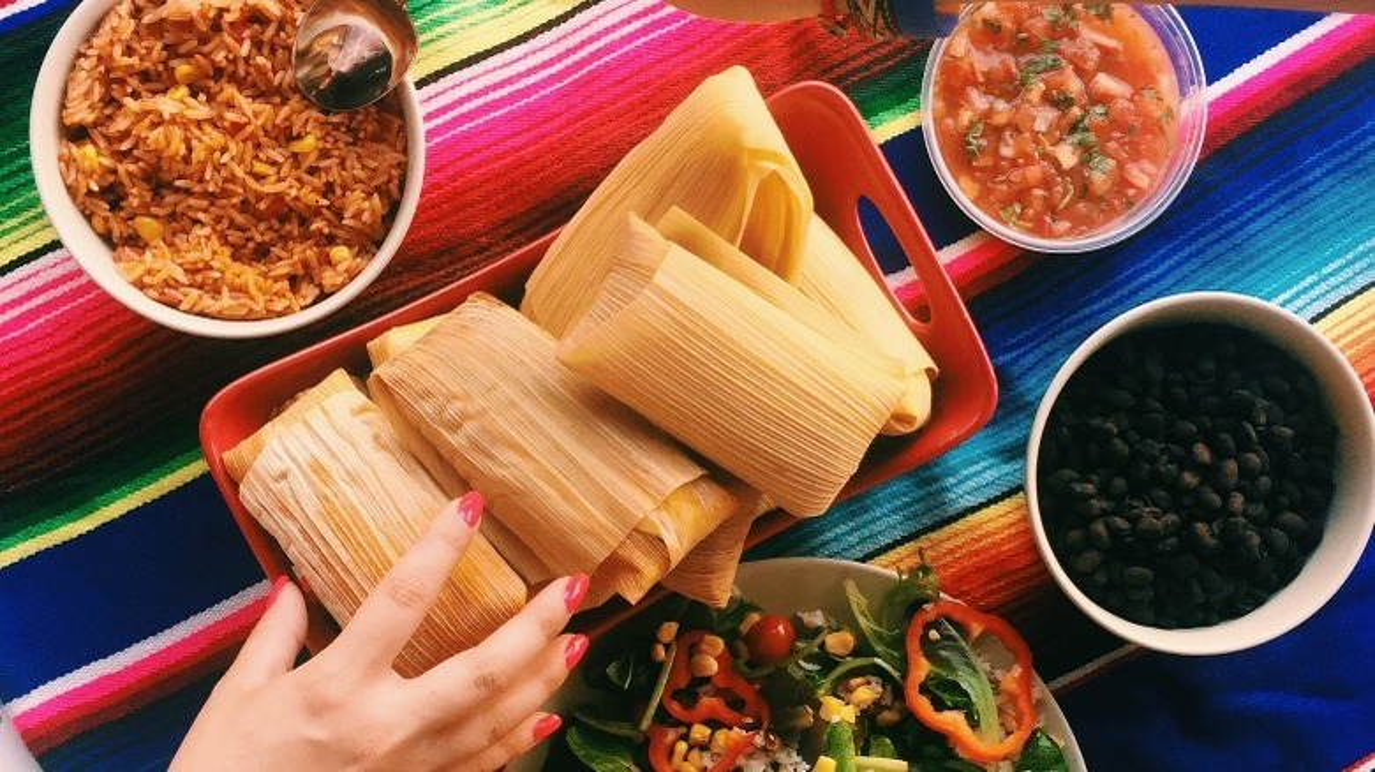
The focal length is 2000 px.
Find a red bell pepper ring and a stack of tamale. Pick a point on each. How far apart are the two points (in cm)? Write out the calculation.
Red bell pepper ring: at (1005, 686), depth ≈ 87.4 cm
Stack of tamale: at (607, 395), depth ≈ 79.8 cm
Gap across the image ≈ 21.3 cm
Depth gap = 87.4 - 79.8 = 7.6 cm
Straight-line distance = sqrt(gap across the image^2 + depth gap^2) = sqrt(21.3^2 + 7.6^2) = 22.6 cm
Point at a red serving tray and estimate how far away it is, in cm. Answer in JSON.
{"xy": [836, 201], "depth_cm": 86.6}
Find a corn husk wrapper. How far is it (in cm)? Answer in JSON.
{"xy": [535, 437], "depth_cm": 78.3}
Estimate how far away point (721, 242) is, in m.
0.782
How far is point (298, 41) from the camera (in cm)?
83.5
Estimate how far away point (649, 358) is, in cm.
76.7
